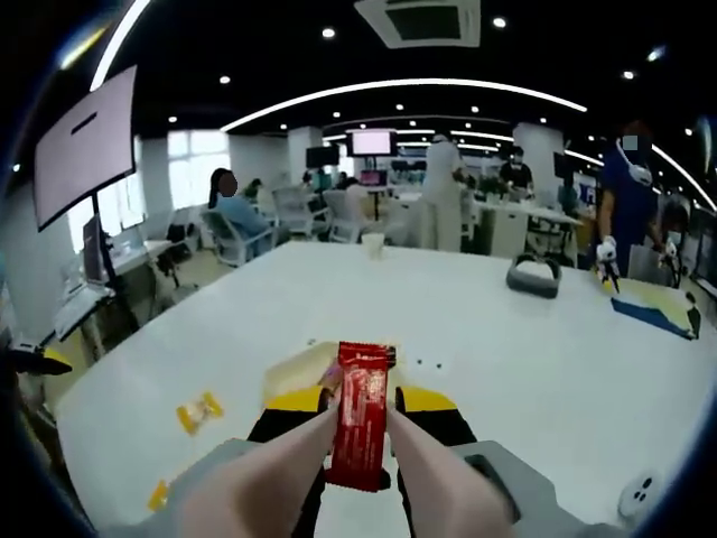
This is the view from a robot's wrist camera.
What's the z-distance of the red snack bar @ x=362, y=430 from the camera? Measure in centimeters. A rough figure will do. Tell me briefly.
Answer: Depth: 10 cm.
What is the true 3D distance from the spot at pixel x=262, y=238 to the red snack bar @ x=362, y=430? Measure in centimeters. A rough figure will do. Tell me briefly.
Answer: Best guess: 187 cm.
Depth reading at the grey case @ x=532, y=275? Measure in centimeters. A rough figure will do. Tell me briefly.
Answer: Its depth is about 53 cm.
